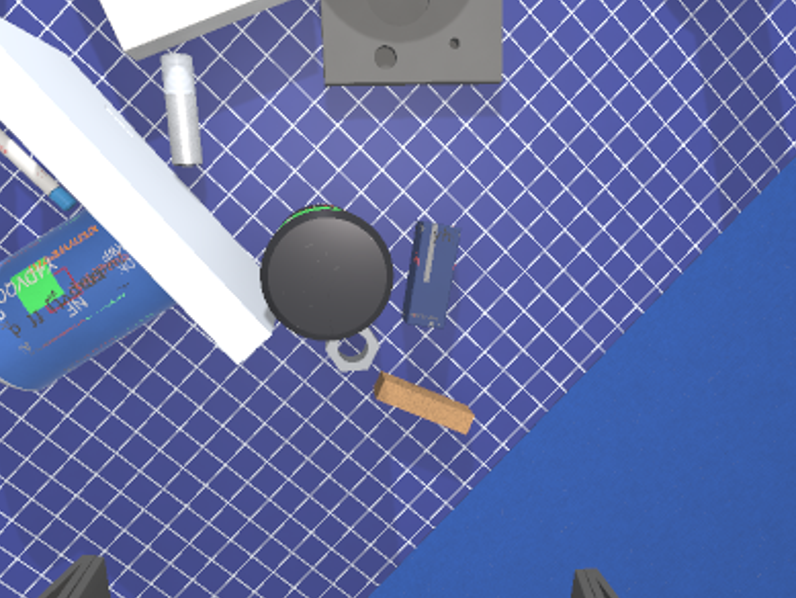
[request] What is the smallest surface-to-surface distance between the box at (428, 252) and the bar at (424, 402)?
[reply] 42 mm
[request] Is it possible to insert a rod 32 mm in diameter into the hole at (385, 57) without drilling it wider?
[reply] Nope
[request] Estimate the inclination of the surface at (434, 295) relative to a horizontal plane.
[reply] 0 deg
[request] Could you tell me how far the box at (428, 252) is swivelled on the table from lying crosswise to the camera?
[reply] 81 deg
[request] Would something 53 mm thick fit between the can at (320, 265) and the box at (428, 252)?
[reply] Nope
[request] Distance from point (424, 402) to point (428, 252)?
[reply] 104 mm
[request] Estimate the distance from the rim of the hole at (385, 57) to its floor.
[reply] 6 mm
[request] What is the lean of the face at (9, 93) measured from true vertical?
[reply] 90 deg
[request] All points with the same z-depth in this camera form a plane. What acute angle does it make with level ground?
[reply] 13 deg
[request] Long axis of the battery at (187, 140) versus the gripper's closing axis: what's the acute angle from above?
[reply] 86 deg
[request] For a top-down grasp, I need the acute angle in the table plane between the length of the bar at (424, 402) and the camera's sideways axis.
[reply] 25 deg
